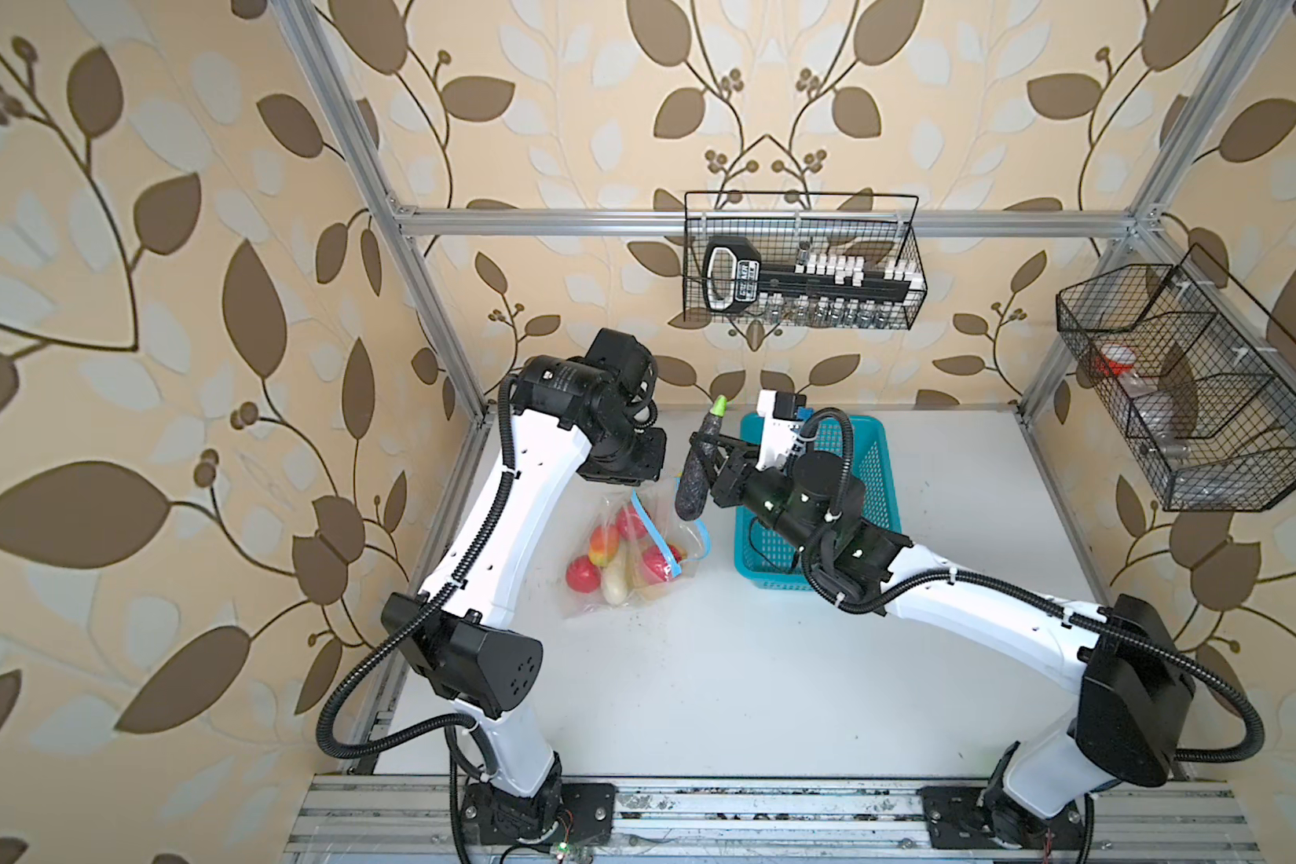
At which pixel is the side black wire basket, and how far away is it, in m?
(1218, 409), 0.745 m
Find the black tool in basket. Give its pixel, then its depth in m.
(732, 267), 0.836 m
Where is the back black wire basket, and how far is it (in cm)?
(794, 258), 81.2 cm
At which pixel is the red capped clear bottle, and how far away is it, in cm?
(1114, 360), 82.0 cm
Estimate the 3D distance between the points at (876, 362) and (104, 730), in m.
1.18
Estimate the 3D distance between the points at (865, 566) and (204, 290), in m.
0.78
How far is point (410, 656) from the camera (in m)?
0.47
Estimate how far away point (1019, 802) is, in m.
0.63
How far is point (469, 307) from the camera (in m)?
1.08
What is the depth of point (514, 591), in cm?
45.4
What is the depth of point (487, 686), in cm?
45.3
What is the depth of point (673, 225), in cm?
91.2
